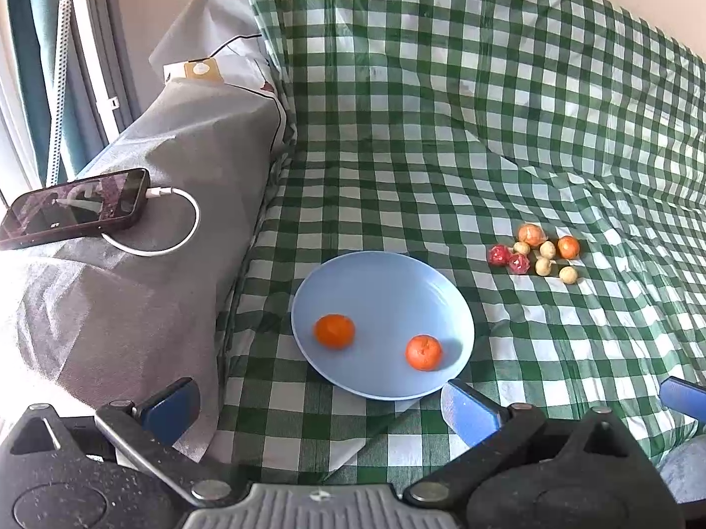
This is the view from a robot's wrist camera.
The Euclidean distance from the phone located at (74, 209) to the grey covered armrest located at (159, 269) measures 10 centimeters.
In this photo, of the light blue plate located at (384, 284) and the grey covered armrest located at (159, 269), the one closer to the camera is the grey covered armrest.
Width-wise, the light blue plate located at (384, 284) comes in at 19 centimeters.
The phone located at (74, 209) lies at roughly 26 centimeters from the camera.
